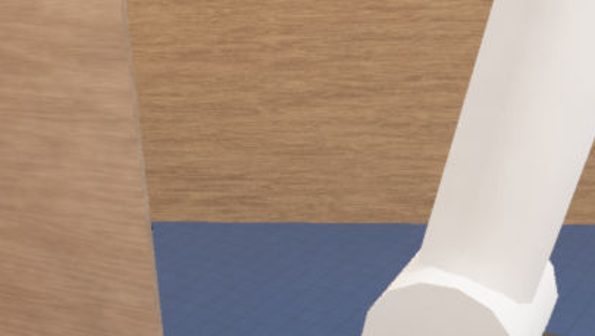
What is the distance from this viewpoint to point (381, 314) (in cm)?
46.3

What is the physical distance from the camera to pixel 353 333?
2087 millimetres

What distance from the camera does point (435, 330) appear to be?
0.45 metres

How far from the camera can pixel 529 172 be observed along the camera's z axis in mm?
422

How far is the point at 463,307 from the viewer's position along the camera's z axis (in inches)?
17.36

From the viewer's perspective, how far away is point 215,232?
269.2 cm

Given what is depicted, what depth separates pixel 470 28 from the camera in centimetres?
249.5
